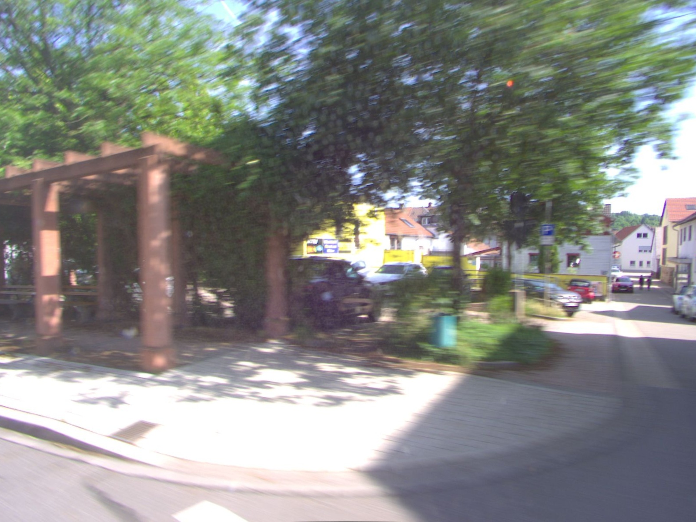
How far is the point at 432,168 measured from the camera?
25.2ft

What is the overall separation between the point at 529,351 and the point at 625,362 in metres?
1.61

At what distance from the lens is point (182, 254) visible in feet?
29.5

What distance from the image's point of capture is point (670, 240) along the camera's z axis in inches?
2189

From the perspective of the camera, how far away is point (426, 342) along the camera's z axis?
7061mm

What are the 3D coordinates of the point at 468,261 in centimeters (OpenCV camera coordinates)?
(1006, 1, 3588)

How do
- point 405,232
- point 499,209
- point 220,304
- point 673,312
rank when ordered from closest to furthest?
1. point 220,304
2. point 499,209
3. point 673,312
4. point 405,232

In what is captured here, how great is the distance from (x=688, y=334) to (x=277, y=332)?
44.5 ft

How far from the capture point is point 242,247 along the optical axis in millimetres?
7970

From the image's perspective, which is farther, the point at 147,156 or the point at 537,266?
the point at 537,266

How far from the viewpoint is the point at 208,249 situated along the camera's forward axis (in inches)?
330

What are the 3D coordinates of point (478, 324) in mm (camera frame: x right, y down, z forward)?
(2920, 1372, 9545)

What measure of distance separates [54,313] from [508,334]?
1164cm

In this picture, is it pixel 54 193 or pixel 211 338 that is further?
pixel 54 193

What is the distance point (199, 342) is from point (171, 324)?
2271mm

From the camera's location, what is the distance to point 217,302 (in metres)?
8.67

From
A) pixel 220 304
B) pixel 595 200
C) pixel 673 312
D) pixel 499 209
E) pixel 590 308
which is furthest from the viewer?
pixel 590 308

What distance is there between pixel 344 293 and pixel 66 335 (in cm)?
563

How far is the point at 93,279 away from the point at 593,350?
11.6 m

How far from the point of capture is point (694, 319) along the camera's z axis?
18074 mm

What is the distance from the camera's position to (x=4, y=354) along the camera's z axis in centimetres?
684

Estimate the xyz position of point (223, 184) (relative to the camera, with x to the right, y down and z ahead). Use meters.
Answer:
(-1.90, -1.12, 6.52)
